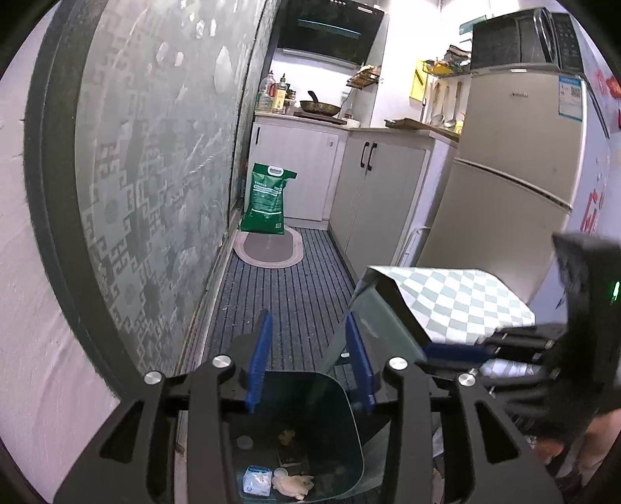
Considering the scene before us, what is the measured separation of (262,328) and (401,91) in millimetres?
1692

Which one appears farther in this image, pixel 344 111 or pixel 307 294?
pixel 344 111

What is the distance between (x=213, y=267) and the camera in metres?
0.821

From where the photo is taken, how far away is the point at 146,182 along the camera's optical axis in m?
0.266

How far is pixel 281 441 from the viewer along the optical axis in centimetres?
43.4

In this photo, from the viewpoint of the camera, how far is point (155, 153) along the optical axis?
0.270 metres

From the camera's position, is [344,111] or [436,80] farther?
[344,111]

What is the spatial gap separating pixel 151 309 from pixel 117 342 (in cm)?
12.7

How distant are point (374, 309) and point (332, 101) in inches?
72.96

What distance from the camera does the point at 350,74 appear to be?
150.9 cm

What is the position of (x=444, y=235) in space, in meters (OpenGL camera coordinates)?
(0.398, 0.062, -0.611)

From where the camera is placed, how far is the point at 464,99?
905 mm

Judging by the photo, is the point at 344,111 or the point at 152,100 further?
the point at 344,111

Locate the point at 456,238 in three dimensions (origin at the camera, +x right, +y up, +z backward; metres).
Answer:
(0.406, 0.051, -0.560)

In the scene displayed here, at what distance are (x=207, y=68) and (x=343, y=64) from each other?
5.445 ft

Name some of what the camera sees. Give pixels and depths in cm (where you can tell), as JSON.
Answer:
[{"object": "stool", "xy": [446, 299], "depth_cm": 33.0}, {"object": "floor", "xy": [287, 295], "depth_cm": 98.5}, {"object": "sack", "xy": [268, 199], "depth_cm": 138.9}, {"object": "glass door", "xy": [155, 175]}, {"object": "bin", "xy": [334, 419], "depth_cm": 34.4}]

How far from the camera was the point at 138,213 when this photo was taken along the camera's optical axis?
26.0 cm

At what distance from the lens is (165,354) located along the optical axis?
0.374 metres
